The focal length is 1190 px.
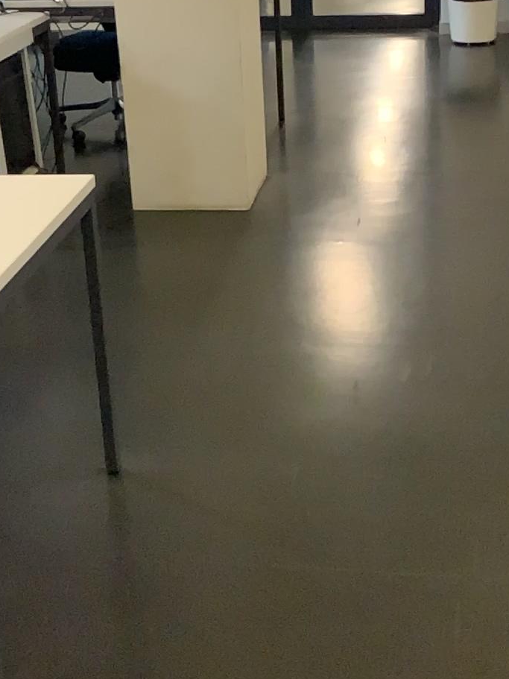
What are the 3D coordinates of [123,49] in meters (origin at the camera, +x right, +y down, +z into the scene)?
(-0.50, -1.09, 4.40)

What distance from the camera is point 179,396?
319cm

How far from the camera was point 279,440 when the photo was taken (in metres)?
2.95

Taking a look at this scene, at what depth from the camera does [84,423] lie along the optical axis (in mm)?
3086

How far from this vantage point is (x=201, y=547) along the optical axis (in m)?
2.57

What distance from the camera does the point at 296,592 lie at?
242 centimetres

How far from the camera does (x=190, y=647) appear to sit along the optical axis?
89.7 inches

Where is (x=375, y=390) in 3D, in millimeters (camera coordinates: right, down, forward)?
(316, 132, 3161)

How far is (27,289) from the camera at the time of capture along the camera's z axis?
3.92m

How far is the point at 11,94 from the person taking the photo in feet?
14.7

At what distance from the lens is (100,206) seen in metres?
4.50

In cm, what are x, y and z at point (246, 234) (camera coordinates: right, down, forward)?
(-3, -38, 429)
